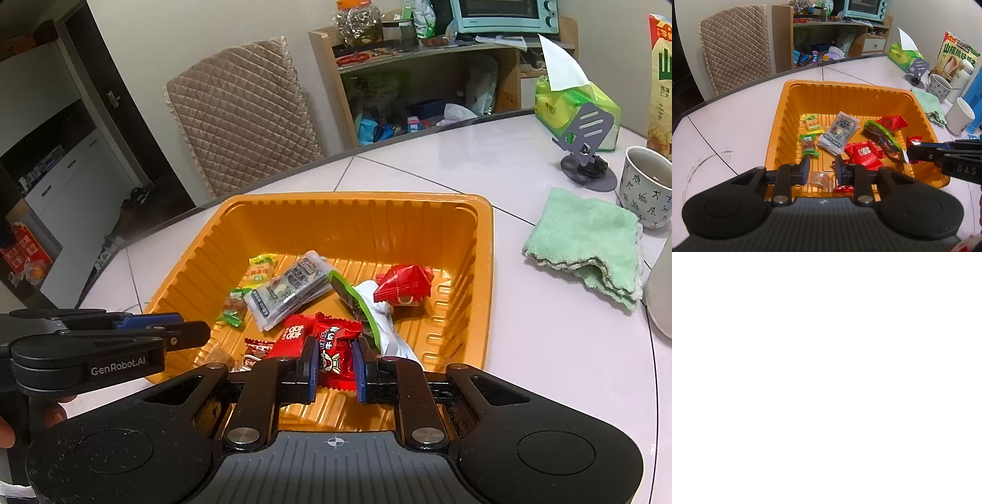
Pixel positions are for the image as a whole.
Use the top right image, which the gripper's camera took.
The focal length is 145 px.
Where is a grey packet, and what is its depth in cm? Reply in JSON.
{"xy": [839, 132], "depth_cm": 24.6}
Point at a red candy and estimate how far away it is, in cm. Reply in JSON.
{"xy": [913, 140], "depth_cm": 15.9}
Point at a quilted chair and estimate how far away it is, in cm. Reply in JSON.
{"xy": [736, 48], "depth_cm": 68.1}
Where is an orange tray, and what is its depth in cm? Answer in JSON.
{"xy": [846, 84], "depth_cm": 26.6}
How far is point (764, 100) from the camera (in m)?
0.317
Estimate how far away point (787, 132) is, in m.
0.213
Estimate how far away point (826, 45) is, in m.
1.056
